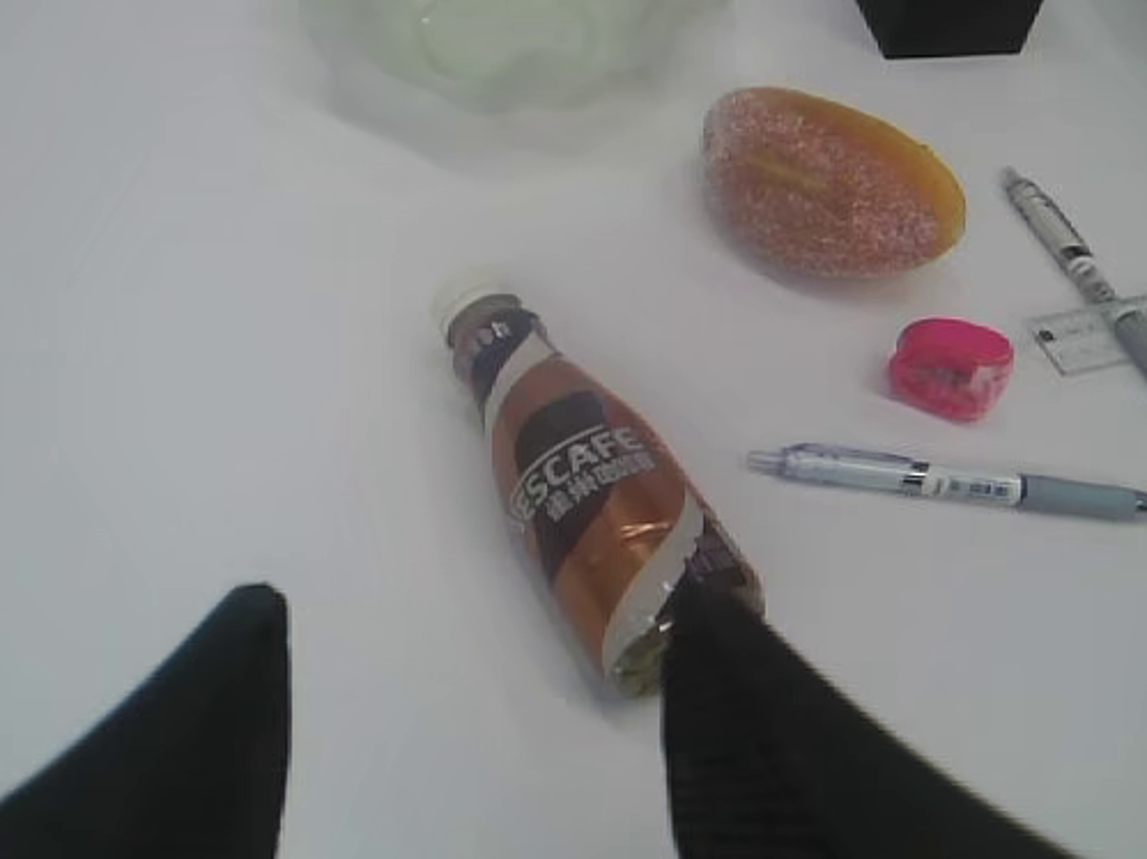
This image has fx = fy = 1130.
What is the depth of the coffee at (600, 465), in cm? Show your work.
True span ≈ 5.4 cm
Opposite edges: (513, 526), (651, 430)
Span in pixels = √((651 - 513)² + (526 - 430)²) = 168 px
Distance from the camera = focal length × true span / span in pixels = 1130 × 5.4 / 168 = 36.3 cm
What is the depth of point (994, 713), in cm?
36.4
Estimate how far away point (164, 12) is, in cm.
59.8
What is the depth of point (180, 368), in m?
0.450
